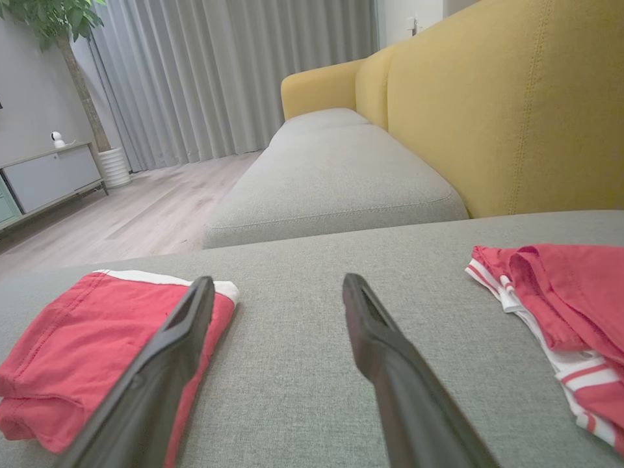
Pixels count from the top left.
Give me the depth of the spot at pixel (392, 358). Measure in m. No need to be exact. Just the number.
0.07
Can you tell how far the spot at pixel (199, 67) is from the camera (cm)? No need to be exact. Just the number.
344
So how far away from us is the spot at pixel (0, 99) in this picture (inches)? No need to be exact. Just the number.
88
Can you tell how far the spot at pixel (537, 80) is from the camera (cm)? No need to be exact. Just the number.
51
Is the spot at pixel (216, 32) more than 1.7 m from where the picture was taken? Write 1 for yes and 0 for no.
1
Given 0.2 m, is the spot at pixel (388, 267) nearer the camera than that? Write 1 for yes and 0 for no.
0
